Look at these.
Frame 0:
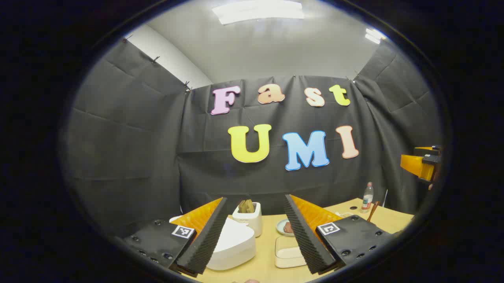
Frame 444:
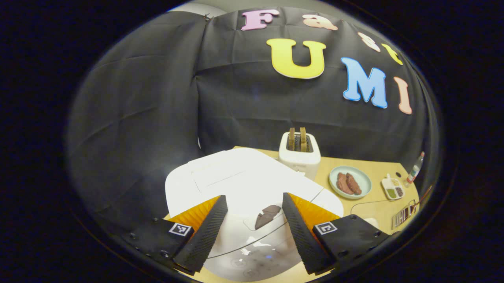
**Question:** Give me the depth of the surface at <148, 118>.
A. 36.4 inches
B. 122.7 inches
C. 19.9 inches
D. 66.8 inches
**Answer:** C

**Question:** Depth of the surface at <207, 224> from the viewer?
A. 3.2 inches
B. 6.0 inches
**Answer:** A

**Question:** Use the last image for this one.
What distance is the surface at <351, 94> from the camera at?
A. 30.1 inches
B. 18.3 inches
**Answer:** B

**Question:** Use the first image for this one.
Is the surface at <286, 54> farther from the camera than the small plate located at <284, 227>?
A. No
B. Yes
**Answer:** B

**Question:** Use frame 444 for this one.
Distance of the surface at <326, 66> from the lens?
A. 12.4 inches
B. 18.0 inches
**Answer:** B

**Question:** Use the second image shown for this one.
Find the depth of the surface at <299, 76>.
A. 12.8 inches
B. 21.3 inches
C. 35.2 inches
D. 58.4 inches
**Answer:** B

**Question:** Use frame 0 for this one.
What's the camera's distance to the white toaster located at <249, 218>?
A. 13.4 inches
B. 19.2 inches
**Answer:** B

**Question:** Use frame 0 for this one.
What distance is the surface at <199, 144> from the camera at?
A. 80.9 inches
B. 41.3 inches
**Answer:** B

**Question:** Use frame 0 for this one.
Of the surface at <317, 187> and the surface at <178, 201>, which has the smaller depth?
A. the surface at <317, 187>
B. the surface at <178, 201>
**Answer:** A

